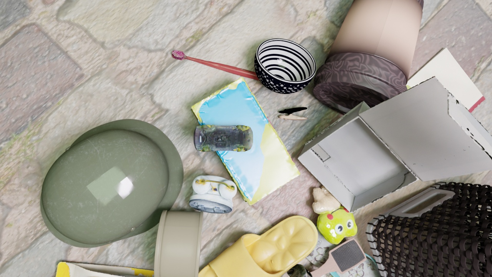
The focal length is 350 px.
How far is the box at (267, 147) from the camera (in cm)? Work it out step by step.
Opposite edges: (217, 90), (275, 190)
Actual size across the view ≈ 22.6 cm
Size in the image = √((275 - 217)² + (190 - 90)²) = 116 px
Depth = focal length · actual size / size in the image = 350 · 22.6 / 116 = 68.2 cm
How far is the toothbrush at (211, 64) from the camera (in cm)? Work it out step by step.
Opposite edges: (171, 53), (256, 76)
Actual size across the view ≈ 17.8 cm
Size in the image = √((256 - 171)² + (76 - 53)²) = 88 px
Depth = focal length · actual size / size in the image = 350 · 17.8 / 88 = 70.8 cm
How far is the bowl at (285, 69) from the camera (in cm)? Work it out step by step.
Opposite edges: (254, 66), (316, 66)
Actual size across the view ≈ 12.2 cm
Size in the image = 316 - 254 = 62 px
Depth = focal length · actual size / size in the image = 350 · 12.2 / 62 = 68.9 cm
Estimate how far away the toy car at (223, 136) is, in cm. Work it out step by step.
Opposite edges: (193, 138), (253, 138)
Actual size across the view ≈ 10.6 cm
Size in the image = 253 - 193 = 60 px
Depth = focal length · actual size / size in the image = 350 · 10.6 / 60 = 61.8 cm
